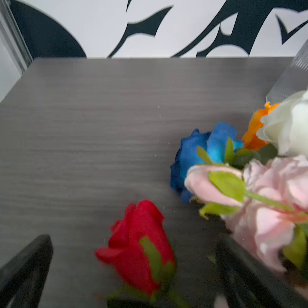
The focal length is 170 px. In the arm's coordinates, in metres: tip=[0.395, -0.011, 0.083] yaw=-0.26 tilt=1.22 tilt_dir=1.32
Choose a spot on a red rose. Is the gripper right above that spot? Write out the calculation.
Red rose: at (138, 250)
Going straight down, the gripper lands at: (130, 255)
Error right in the picture ≈ 0.006 m
Error up in the picture ≈ 0.003 m
Picture right, in the arm's axes = (cos(yaw), sin(yaw)) = (cos(-0.26), sin(-0.26)) = (0.966, -0.257)
Picture up, in the arm's axes = (-sin(yaw), cos(yaw)) = (0.257, 0.966)
Move = error right × picture right + error up × picture up = 0.006 × (0.966, -0.257) + 0.003 × (0.257, 0.966) = (0.007, 0.001) m
New position = tip + move = (0.395, -0.011) + (0.007, 0.001) = (0.402, -0.010) m
Length of the move = √(0.007² + 0.001²) = 0.007 m
Lined up (within 0.02 m)? 0.007 < 0.02, so yes
